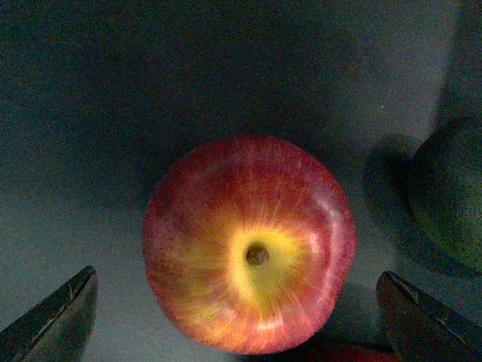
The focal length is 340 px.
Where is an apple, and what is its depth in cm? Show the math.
Position in the image: (248, 242)
Edge pixels: (205, 346), (287, 142)
Size in pixels = sqrt((287 - 205)**2 + (346 - 142)**2) = 220 px
Actual size ~ 6.9 cm
Distance = focal length * actual size / size in pixels = 340 * 6.9 / 220 = 10.7 cm
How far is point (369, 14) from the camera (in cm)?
17.5
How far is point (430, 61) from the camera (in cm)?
18.1
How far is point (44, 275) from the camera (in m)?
0.153
